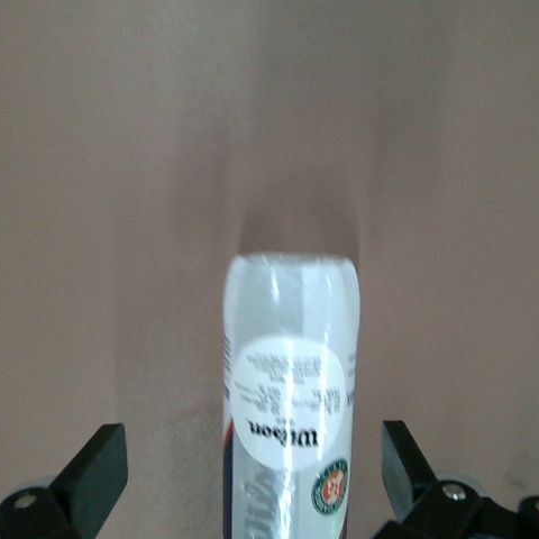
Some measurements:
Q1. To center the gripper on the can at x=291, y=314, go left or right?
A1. Right

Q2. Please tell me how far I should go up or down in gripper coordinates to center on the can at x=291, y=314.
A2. Up 3.3 centimetres

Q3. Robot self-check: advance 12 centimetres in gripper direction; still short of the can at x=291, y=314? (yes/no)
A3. No

